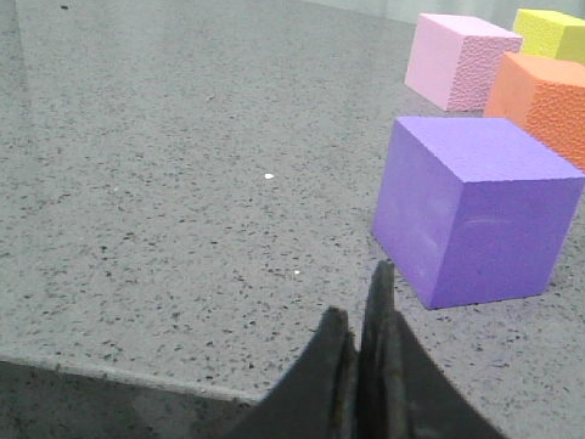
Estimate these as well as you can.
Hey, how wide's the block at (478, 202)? 8.2 centimeters
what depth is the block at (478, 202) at 22.2 centimeters
